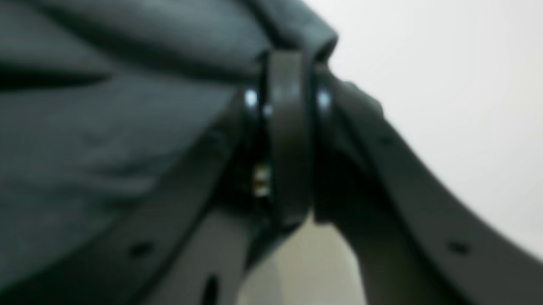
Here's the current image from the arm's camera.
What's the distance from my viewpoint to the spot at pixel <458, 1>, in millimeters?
The depth is 205 mm.
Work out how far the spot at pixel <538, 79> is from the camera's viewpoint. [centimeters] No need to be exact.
It's 21 cm away.
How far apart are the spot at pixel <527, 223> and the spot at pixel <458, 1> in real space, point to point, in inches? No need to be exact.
Roughly 5 in.
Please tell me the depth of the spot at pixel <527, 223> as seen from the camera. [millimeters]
Looks like 218 mm.
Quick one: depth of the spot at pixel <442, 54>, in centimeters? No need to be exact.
It's about 21 cm away.
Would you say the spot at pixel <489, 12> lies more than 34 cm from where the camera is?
nope
